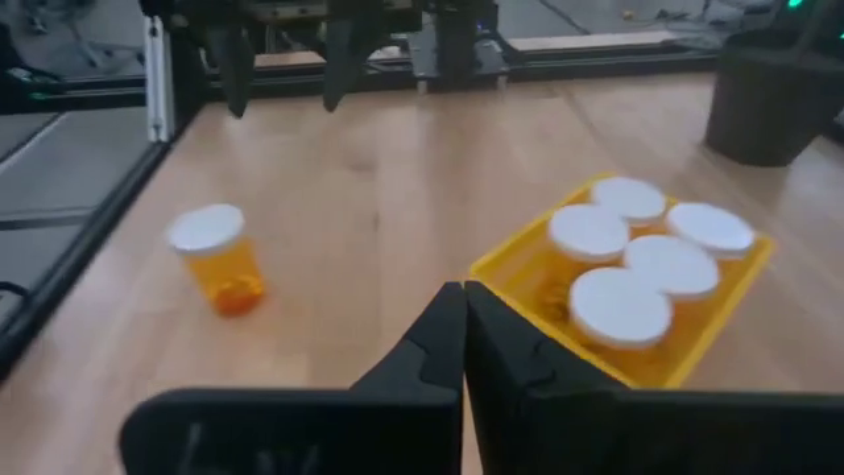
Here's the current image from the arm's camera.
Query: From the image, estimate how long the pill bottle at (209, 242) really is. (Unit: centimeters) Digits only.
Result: 7.6
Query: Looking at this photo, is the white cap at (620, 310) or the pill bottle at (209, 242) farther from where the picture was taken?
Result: pill bottle
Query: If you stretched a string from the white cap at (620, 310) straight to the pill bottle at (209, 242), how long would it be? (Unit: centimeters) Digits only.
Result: 23.3
